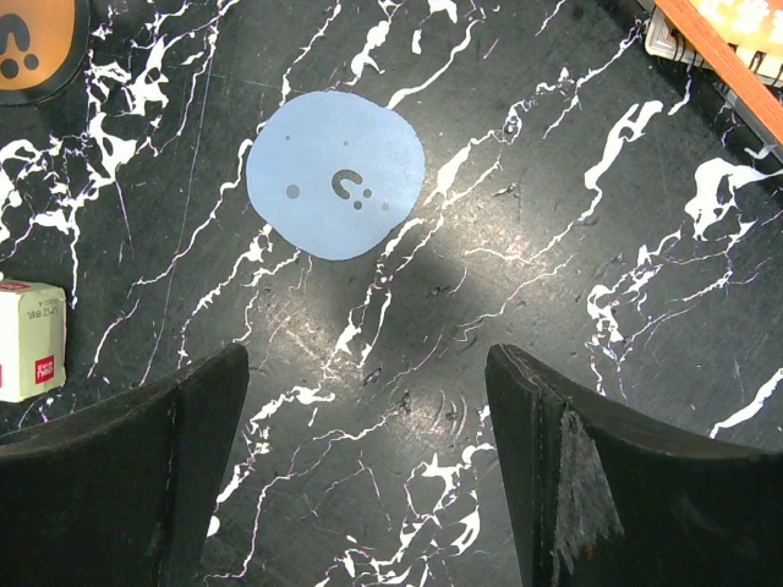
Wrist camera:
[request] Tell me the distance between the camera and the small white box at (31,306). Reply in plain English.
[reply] About 23.1 cm.
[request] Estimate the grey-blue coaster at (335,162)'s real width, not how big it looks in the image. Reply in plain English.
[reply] Best guess: 8.6 cm.
